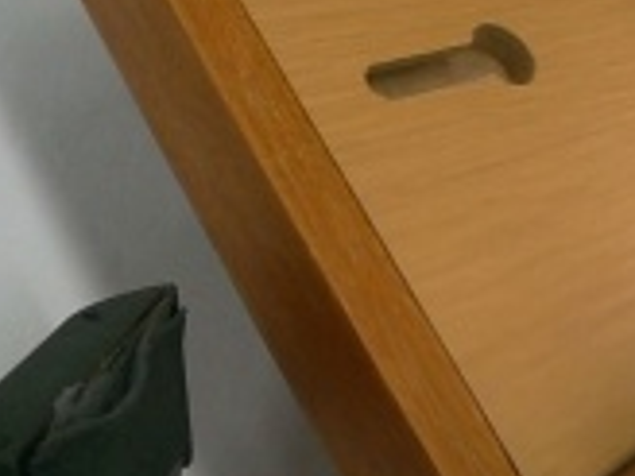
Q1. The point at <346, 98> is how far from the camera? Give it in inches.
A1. 3.6

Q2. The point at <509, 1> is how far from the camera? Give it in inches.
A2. 4.4

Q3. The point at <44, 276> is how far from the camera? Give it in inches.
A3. 5.4

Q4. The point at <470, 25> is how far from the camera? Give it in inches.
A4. 4.1

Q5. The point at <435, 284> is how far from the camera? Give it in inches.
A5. 3.4

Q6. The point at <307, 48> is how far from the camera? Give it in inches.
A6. 3.7

